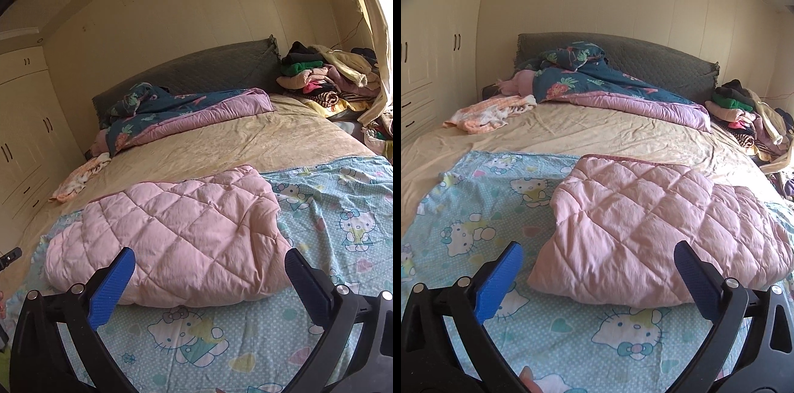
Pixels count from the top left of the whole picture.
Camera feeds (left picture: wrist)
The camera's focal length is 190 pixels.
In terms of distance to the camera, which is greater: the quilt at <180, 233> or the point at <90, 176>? The point at <90, 176>.
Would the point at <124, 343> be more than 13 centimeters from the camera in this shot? Yes.
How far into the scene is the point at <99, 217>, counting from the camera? 0.38 meters.
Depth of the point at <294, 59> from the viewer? 1.04 meters.
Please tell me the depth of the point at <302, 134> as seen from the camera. 0.63 meters.
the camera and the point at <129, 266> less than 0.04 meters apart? No.
